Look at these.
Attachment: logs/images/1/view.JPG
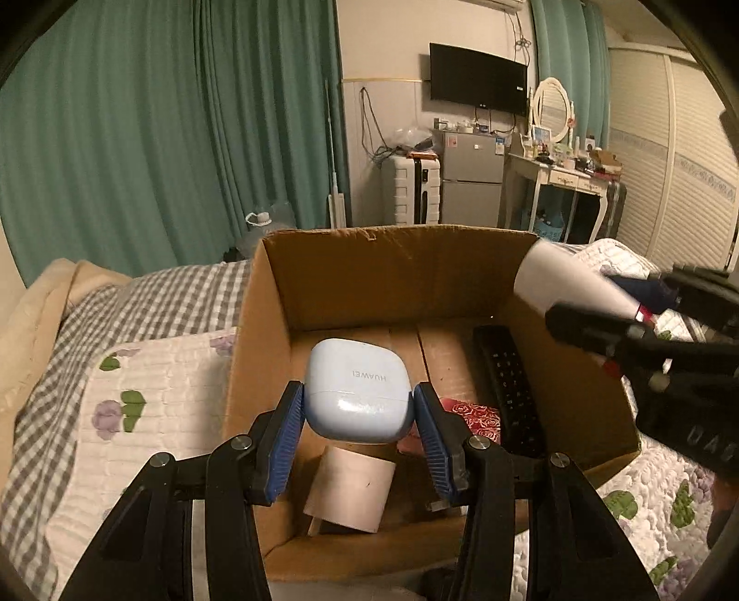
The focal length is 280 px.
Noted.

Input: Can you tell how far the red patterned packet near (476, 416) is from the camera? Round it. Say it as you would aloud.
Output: Nineteen centimetres.
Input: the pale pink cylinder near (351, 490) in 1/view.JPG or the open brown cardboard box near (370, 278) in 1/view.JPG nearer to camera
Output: The pale pink cylinder.
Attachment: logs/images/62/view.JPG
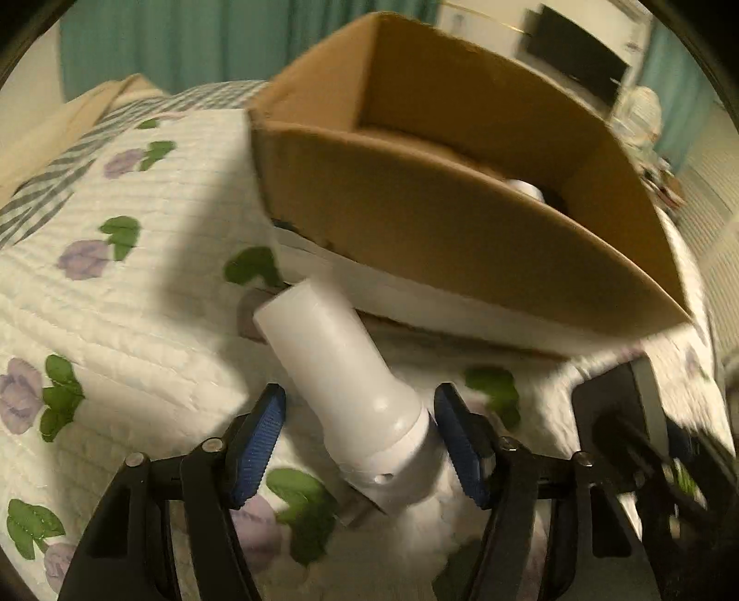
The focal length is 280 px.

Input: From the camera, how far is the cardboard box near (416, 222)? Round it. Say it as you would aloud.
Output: Six centimetres.
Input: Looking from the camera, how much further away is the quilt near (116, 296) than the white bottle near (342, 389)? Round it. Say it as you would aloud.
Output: Two centimetres.
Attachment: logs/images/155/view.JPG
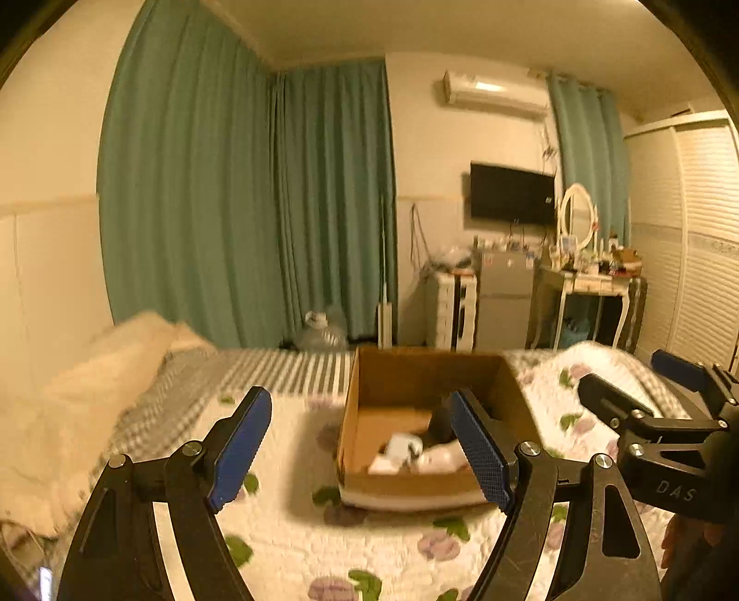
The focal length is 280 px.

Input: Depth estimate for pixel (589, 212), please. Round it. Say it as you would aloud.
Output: One hundred sixty-two centimetres.
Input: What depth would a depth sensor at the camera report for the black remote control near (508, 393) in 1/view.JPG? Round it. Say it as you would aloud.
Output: Twenty centimetres.
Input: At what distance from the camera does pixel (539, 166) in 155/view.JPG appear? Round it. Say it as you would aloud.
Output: One hundred seventy centimetres.
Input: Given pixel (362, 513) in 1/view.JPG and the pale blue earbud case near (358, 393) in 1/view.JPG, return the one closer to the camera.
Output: The pale blue earbud case near (358, 393) in 1/view.JPG.
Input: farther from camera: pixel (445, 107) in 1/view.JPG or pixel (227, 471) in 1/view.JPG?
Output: Pixel (445, 107) in 1/view.JPG.
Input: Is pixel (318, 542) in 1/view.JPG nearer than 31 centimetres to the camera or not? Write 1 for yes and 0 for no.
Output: 1
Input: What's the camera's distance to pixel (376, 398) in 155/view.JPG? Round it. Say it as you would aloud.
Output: Forty-one centimetres.
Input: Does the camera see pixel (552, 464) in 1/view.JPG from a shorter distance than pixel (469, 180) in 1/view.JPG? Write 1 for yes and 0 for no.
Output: 1
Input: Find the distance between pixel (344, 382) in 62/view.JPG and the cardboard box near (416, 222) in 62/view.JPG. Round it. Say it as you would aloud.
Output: Five centimetres.
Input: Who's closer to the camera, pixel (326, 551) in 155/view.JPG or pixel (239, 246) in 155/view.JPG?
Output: Pixel (326, 551) in 155/view.JPG.
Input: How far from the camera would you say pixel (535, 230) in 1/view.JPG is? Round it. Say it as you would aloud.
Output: One hundred fifty-seven centimetres.
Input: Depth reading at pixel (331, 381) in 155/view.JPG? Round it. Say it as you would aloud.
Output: Forty-nine centimetres.
